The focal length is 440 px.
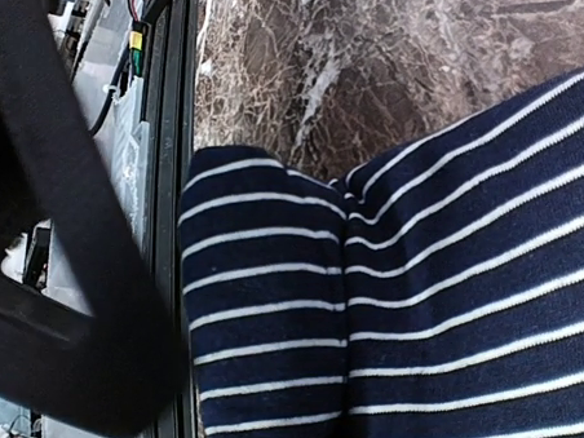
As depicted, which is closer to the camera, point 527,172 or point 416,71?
point 527,172

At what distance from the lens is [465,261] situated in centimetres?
6.9

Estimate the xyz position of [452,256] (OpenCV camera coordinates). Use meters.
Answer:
(0.027, 0.006, 0.071)

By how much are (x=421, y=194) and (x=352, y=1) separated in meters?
0.07

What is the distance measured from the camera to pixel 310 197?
81 millimetres

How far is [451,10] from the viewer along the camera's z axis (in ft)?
0.29

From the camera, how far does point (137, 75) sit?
29.8 cm

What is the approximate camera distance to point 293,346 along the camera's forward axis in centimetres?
7.0

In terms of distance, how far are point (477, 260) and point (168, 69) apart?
222 mm

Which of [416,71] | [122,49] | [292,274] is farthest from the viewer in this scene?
[122,49]

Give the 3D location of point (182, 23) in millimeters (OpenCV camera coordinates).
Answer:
(-63, -116, 240)

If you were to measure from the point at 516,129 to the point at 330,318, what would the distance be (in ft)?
0.15

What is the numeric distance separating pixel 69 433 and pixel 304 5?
1.289 ft

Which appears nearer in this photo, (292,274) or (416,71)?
(292,274)

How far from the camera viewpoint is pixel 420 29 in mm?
95

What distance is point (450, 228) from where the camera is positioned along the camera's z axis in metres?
0.07

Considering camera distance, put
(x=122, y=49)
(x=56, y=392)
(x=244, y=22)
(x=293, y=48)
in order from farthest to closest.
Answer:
(x=122, y=49)
(x=244, y=22)
(x=293, y=48)
(x=56, y=392)

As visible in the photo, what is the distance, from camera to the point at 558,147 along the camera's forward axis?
60mm

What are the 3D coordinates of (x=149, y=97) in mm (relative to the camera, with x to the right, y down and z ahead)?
(-89, -77, 262)

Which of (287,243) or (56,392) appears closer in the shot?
(56,392)

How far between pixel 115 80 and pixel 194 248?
1.057 ft

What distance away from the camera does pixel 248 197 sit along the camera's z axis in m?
0.07

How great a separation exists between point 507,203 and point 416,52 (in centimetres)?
4.6
